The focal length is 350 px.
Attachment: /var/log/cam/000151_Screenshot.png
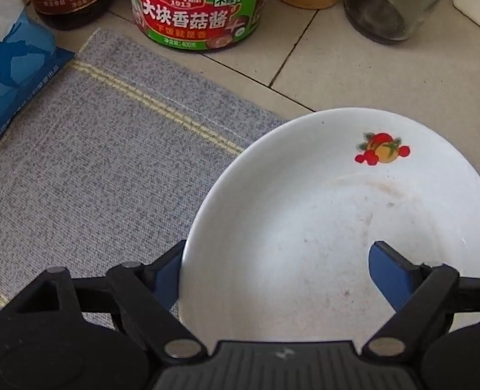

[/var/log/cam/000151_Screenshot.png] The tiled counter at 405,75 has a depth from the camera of twenty-four centimetres.
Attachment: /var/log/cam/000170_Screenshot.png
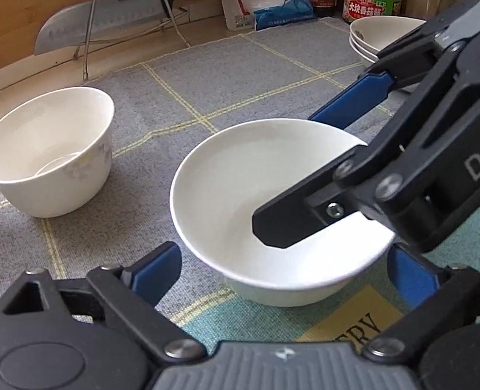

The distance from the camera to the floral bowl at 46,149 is twenty-five centimetres.
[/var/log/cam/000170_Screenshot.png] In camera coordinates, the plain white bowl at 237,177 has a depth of nineteen centimetres.
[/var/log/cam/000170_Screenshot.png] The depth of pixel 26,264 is twenty centimetres.
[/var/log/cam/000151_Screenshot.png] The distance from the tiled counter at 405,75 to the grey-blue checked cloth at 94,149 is twenty-three centimetres.
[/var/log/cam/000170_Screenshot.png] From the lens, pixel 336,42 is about forty-three centimetres away.
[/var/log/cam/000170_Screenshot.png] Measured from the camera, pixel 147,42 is forty-six centimetres away.
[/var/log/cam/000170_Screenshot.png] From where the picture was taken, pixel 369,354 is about six centimetres away.
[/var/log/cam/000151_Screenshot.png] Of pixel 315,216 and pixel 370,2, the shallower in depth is pixel 315,216.
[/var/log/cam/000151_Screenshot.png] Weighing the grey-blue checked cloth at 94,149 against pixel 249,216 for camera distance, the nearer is pixel 249,216.
